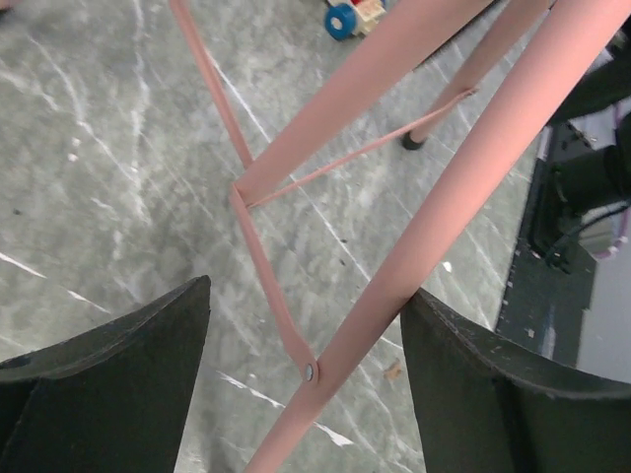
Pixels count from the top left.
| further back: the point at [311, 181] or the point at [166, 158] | the point at [311, 181] |
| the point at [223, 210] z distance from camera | 0.299 m |
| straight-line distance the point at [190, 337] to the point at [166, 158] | 0.192 m |
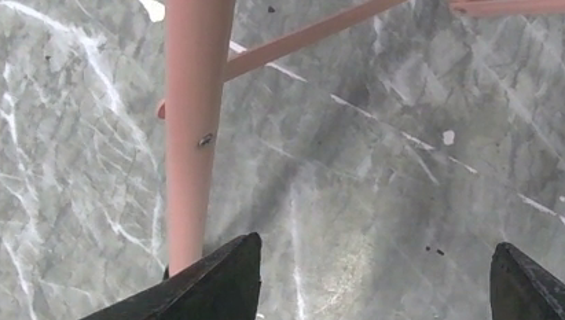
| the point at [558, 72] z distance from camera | 0.266 m |
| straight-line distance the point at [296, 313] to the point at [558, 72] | 0.172 m |
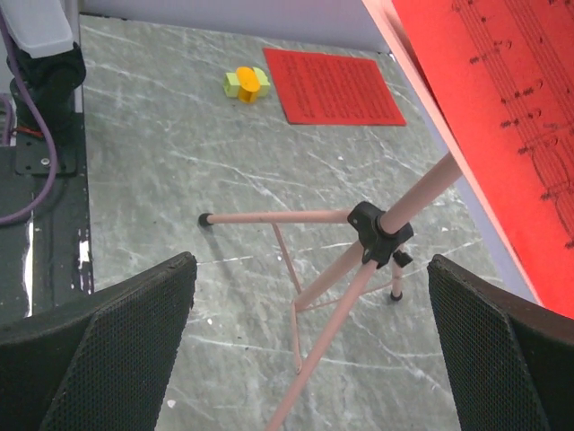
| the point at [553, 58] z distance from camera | 0.147 m |
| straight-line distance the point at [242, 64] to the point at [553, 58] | 0.727 m |
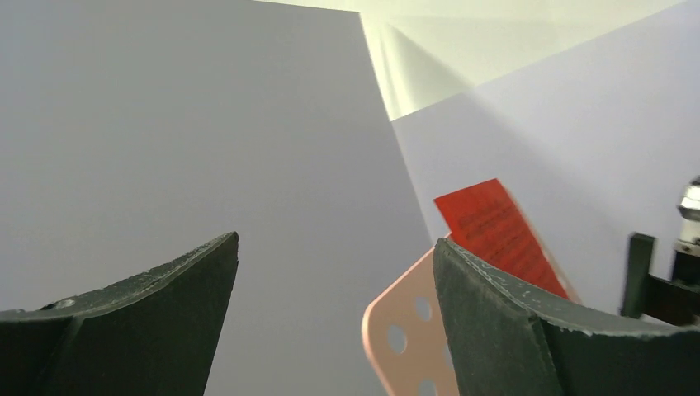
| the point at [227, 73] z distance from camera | 0.768 m |
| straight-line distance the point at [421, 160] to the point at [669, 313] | 0.716 m |
